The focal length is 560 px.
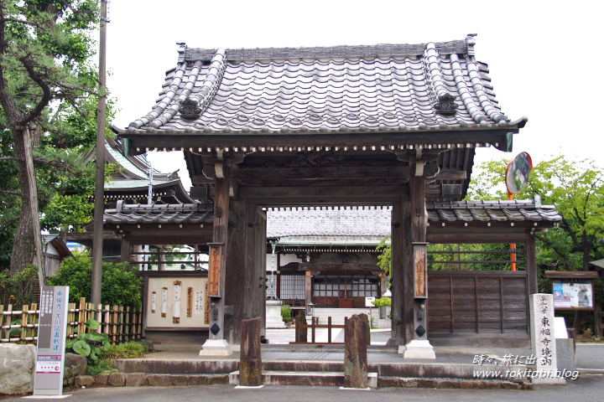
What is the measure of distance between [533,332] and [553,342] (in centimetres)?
32

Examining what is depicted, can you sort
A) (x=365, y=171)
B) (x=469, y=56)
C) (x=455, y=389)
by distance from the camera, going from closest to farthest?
(x=455, y=389) < (x=365, y=171) < (x=469, y=56)

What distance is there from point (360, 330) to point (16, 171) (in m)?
9.27

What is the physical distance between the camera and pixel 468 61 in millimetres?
13078

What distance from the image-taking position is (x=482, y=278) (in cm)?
1195

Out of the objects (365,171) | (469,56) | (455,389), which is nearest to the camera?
(455,389)

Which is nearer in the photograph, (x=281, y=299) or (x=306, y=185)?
(x=306, y=185)

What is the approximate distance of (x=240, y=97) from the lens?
12.2m

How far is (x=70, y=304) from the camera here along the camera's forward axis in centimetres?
920

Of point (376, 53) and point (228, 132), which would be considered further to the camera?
point (376, 53)

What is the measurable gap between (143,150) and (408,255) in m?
5.51

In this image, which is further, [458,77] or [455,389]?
[458,77]

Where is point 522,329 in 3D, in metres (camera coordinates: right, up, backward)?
(4.60, -2.69, -11.71)

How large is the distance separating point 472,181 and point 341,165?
16060mm

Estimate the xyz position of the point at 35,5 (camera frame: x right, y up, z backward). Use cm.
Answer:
(-558, 410, -1173)

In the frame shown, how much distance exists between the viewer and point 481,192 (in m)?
25.4

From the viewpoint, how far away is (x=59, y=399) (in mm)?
8039

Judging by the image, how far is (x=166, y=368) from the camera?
945 centimetres

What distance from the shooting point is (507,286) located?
1191 centimetres

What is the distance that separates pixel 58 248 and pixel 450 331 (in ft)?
63.1

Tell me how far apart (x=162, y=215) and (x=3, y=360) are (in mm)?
4676

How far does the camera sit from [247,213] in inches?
479

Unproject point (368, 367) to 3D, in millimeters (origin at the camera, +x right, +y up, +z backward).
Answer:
(1073, -2678, -9008)
